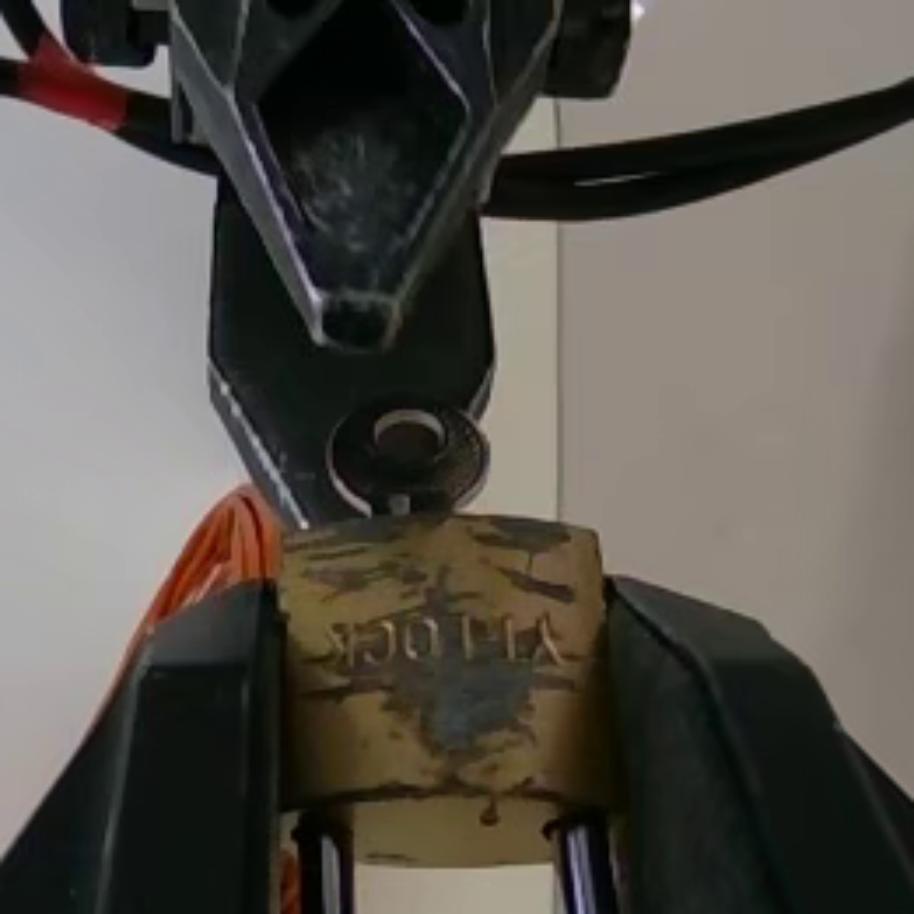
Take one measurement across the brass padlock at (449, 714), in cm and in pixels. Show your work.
Real size ~ 2.4 cm
Opposite edges: (446, 520), (453, 863)
Apparent size = sqrt((453 - 446)**2 + (863 - 520)**2) = 343 px
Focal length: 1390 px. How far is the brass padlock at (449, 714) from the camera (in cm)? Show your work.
Depth = focal length * real size / apparent size = 1390 * 2.4 / 343 = 9.7 cm
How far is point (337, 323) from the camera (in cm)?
10.0
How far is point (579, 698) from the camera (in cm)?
9.4
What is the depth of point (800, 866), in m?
0.065
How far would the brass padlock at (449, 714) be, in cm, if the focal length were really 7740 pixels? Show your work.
Depth = focal length * real size / apparent size = 7740 * 2.4 / 343 = 54.2 cm
